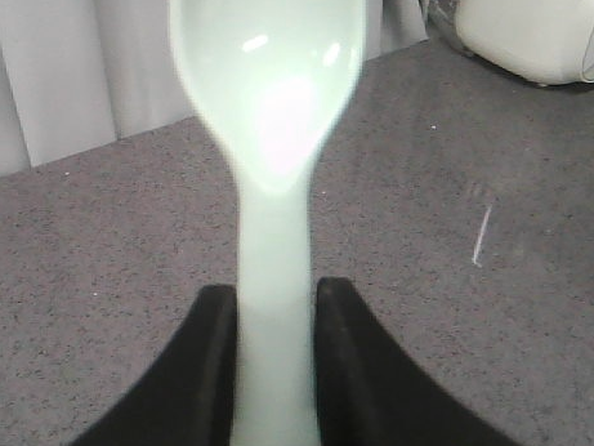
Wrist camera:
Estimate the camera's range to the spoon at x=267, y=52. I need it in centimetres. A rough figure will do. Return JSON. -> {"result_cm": 14}
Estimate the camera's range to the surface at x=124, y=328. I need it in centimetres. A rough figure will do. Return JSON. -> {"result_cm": 54}
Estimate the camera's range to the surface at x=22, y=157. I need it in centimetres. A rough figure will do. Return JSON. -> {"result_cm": 67}
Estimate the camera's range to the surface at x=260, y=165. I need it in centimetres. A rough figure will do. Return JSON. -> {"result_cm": 12}
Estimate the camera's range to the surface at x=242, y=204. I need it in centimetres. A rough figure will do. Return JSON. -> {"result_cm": 12}
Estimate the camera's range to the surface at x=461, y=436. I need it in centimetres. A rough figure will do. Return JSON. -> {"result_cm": 7}
